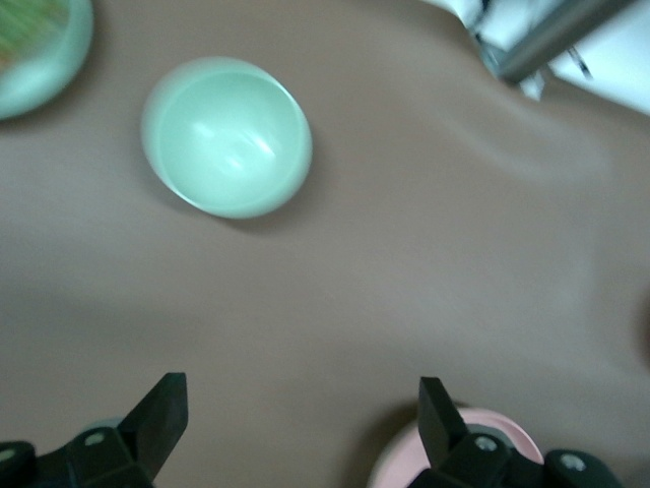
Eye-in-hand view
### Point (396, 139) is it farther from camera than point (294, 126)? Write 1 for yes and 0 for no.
1

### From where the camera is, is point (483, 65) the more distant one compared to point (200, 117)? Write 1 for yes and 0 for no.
1

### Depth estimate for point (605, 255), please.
About 46.3 centimetres.

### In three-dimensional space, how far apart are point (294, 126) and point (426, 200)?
About 16.4 centimetres.

